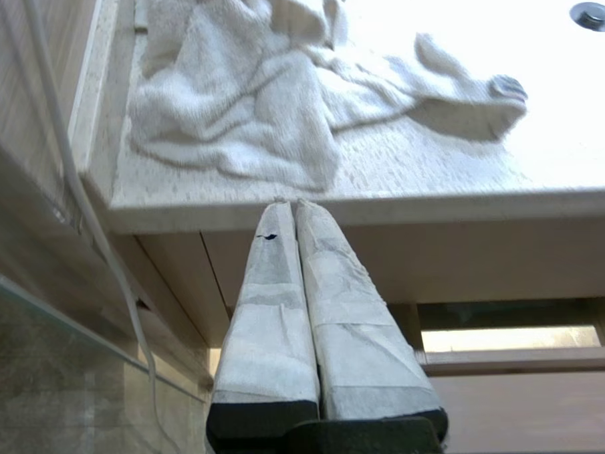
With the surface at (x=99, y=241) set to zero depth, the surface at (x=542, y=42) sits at ninety-three millimetres.
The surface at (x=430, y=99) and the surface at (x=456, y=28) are ninety-five millimetres apart.
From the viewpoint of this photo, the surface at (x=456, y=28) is three hundred sixty-eight millimetres away.
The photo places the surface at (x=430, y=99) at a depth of three hundred eighteen millimetres.
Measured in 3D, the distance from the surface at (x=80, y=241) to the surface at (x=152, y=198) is fifty-five millimetres.
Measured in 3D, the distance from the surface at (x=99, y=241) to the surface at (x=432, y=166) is two hundred twenty-eight millimetres.
